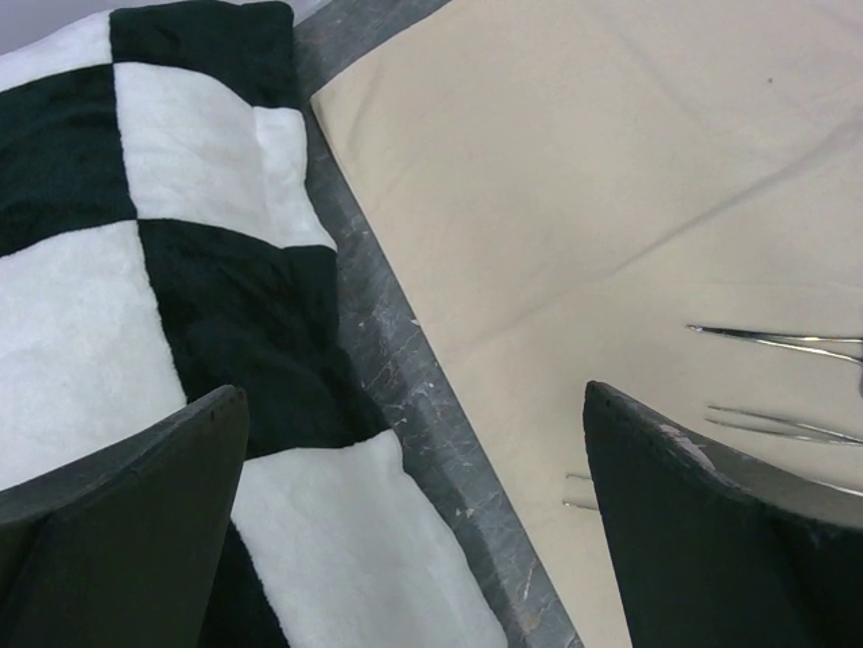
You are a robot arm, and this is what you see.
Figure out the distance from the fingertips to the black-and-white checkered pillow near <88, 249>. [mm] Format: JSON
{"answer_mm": 242}
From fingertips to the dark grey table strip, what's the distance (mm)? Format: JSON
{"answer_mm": 267}
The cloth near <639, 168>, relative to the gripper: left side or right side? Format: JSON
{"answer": "right"}
